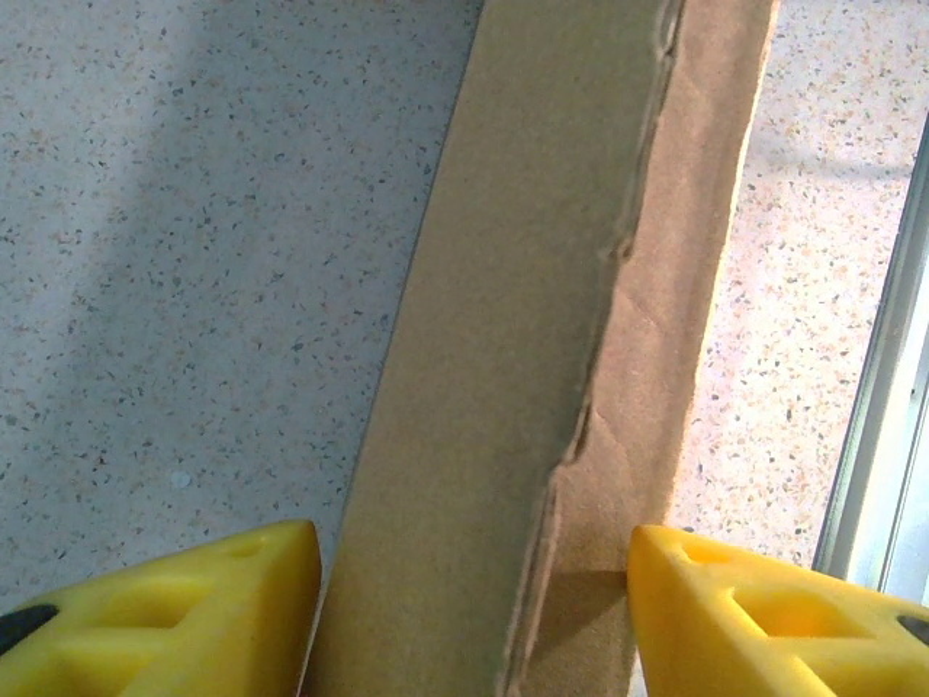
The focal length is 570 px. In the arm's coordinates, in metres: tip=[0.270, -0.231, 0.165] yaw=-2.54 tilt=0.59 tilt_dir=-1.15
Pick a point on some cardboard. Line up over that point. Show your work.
Cardboard: pixel (482, 424)
Going straight down, the gripper lands at: (472, 555)
Gap right in the image ~ 0.000 m
Gap up in the image ~ 0.022 m
Image right, in the arm's axes = (cos(yaw), sin(yaw)) = (cos(-2.54), sin(-2.54)) = (-0.824, -0.566)
Image up, in the arm's axes = (-sin(yaw), cos(yaw)) = (0.566, -0.824)
Move = gap right * image right + gap up * image up = 0.000 * (-0.824, -0.566) + 0.022 * (0.566, -0.824) = (0.012, -0.018) m
Target = tip + move = (0.270, -0.231) + (0.012, -0.018) = (0.282, -0.249) m
Length of the move = sqrt(0.012**2 + (-0.018)**2) = 0.022 m
Lined up before moving (within 0.02 m)? 0.022 >= 0.02, so no
